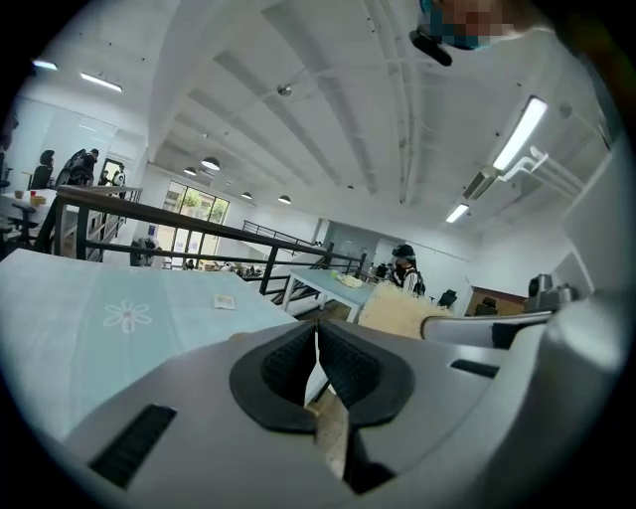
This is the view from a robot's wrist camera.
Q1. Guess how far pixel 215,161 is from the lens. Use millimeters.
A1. ~2905 mm

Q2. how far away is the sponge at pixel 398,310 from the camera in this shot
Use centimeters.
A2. ~12.8 cm

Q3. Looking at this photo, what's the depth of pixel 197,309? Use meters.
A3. ~0.421 m

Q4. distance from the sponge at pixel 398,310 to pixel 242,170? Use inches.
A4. ~282.2 in

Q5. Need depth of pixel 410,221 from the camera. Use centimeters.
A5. ~462.9 cm

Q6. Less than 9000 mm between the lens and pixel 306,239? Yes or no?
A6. yes

